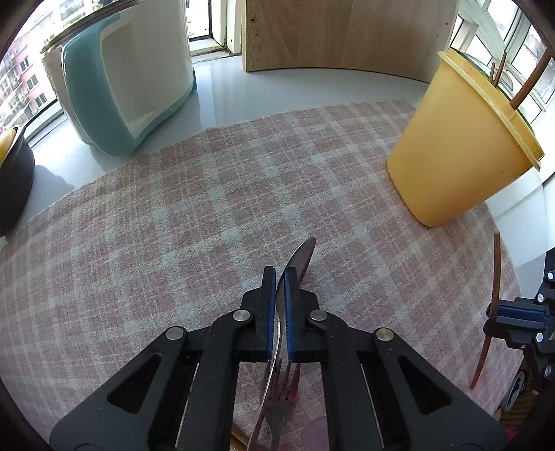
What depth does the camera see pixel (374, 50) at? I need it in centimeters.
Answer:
From the lens, pixel (374, 50) is about 28.3 centimeters away.
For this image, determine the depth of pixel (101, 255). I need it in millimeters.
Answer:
The estimated depth of pixel (101, 255) from the camera is 128 millimeters.
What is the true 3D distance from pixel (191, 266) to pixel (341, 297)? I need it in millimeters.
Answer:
The segment joining pixel (191, 266) and pixel (341, 297) has a length of 108 millimeters.
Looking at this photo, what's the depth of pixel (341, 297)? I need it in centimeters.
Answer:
From the lens, pixel (341, 297) is about 14.1 centimeters away.
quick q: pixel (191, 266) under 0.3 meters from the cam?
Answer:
yes
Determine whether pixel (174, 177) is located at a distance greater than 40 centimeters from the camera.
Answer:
no
